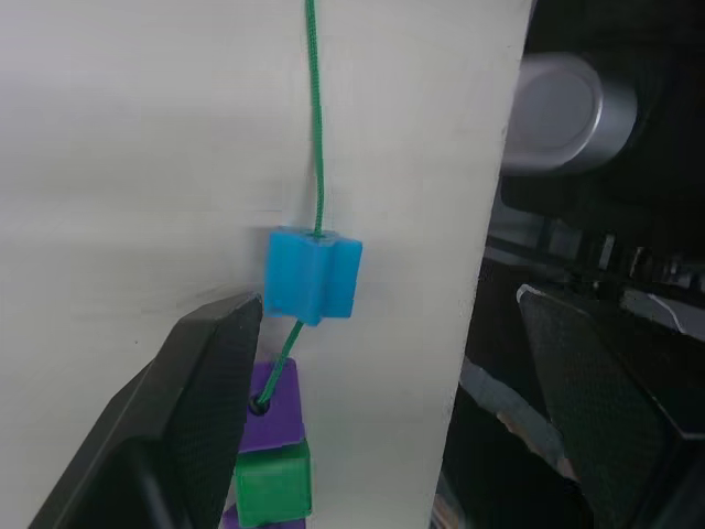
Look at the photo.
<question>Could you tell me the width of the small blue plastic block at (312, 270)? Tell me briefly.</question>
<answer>I'd estimate 2.4cm.</answer>
